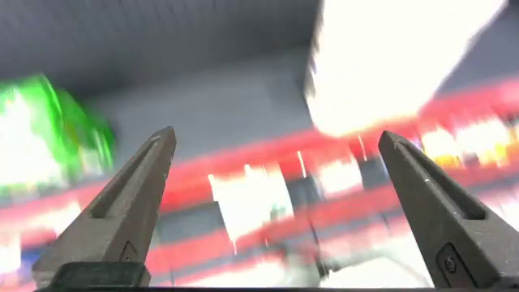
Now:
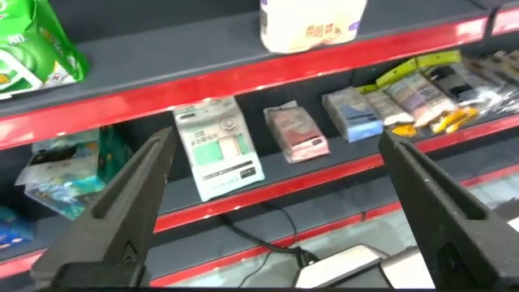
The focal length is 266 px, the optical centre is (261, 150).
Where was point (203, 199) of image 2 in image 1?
[231, 237]
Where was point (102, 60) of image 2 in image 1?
[131, 137]
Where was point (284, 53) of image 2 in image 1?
[333, 133]
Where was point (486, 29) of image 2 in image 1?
out of view
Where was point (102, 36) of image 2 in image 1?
[128, 100]
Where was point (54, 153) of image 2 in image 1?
hidden
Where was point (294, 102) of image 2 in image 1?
hidden
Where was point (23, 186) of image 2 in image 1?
hidden
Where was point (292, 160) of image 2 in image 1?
[322, 193]
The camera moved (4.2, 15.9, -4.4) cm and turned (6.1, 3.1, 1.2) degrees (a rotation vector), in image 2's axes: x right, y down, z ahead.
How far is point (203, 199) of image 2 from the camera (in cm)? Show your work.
Match in image 1: (231, 237)
Lens distortion: small
Corrected for the turn = (231, 237) rotated by (-6.1, -3.1, -1.2) degrees = (217, 271)
Parallax in y = 271 − 199 = 72 px
Pixels from centre = 271 − 150 = 121 px
Depth = (focal length × move down − pixels from centre × move ahead) / parallax = (266 × 15.9 − 121 × (-4.4)) / 72 = (4229.4 − (-532.4)) / 72 = 4761.8 / 72 = 66.1 cm
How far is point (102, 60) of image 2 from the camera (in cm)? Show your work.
Match in image 1: (131, 137)
Lens distortion: small
Corrected for the turn = (131, 137) rotated by (-6.1, -3.1, -1.2) degrees = (113, 168)
Parallax in y = 168 − 60 = 108 px
Pixels from centre = 168 − 150 = 18 px
Depth = (focal length × move down − pixels from centre × move ahead) / parallax = (266 × 15.9 − 18 × (-4.4)) / 108 = (4229.4 − (-79.2)) / 108 = 4308.6 / 108 = 39.9 cm
